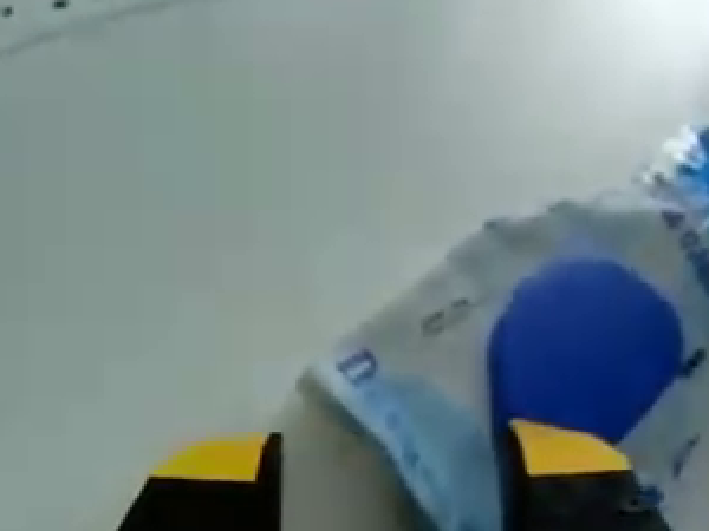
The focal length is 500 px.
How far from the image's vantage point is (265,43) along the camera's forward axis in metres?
0.239

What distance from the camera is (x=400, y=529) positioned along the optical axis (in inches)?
5.87

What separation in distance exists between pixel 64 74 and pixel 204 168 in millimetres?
94

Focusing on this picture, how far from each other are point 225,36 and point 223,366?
0.170 metres

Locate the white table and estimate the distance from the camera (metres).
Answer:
(116,182), 0.182 metres

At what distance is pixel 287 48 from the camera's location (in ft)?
0.790

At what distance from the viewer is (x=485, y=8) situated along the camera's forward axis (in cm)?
31.0

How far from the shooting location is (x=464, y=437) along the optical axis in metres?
0.156

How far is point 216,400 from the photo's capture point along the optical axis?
156mm

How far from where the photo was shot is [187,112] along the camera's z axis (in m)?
0.207

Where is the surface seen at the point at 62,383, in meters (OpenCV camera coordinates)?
(-0.097, 0.041, 0.144)

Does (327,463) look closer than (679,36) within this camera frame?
Yes

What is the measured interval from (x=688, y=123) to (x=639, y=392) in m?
0.257

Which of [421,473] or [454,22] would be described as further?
[454,22]

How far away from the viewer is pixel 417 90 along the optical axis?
248 millimetres

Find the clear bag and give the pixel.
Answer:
[577,348]

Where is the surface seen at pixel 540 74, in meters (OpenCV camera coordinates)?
(0.117, -0.120, 0.286)

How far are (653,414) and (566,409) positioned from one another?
0.180ft

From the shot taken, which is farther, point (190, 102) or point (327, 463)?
point (190, 102)
